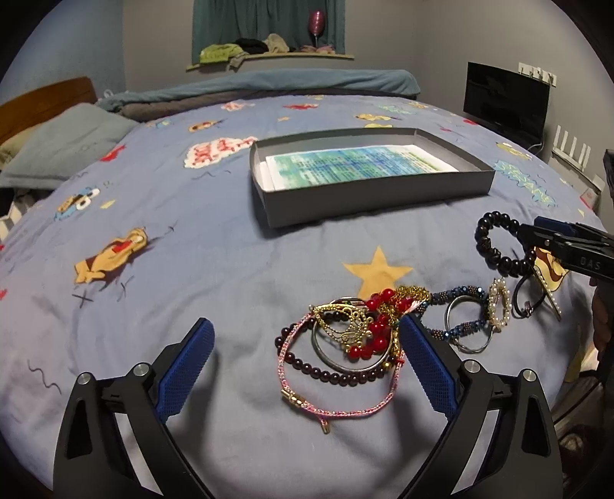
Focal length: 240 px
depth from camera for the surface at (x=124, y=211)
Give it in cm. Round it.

25 cm

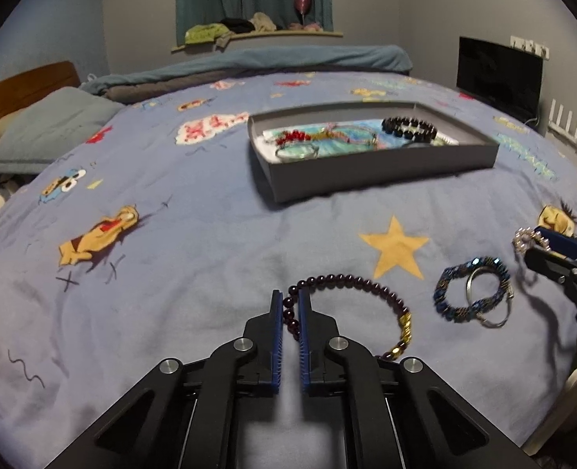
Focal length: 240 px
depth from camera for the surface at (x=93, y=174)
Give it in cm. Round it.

30 cm

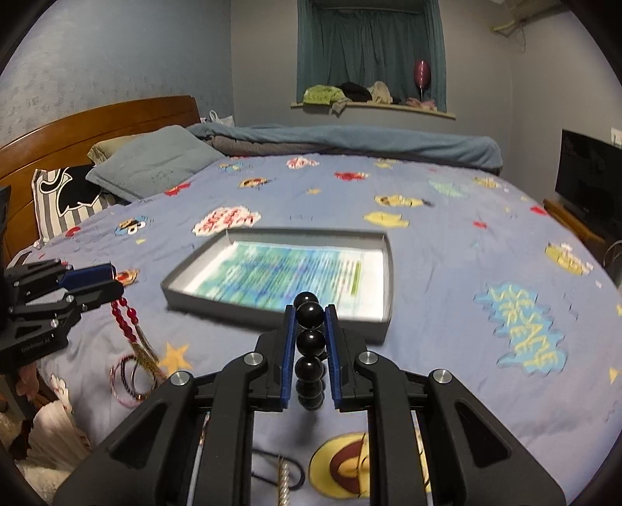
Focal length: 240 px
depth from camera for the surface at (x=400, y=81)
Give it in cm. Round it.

211 cm

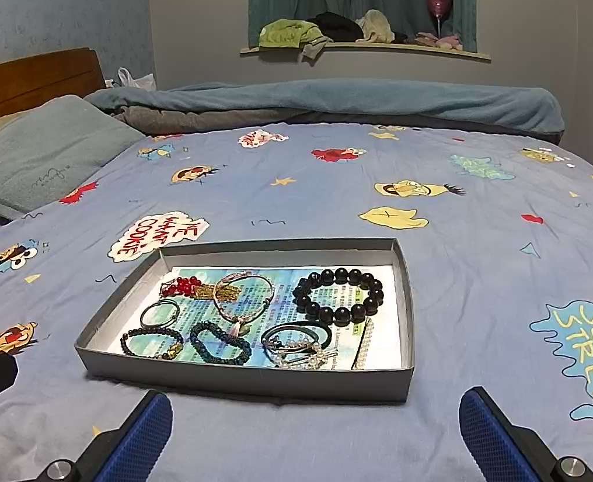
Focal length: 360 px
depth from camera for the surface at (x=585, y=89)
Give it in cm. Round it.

165 cm

